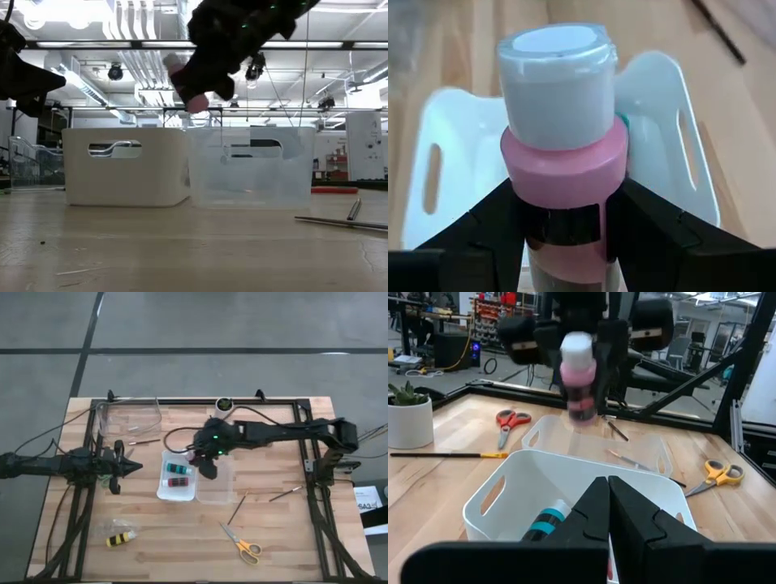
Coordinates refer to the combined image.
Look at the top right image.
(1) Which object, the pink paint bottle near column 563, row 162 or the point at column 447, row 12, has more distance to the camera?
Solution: The point at column 447, row 12
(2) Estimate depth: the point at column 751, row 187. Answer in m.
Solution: 0.260m
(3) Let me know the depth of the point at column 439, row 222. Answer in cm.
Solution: 22.6cm
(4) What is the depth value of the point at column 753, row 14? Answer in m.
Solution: 0.317m
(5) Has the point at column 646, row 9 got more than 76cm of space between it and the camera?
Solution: No
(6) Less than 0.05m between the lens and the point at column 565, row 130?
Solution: No
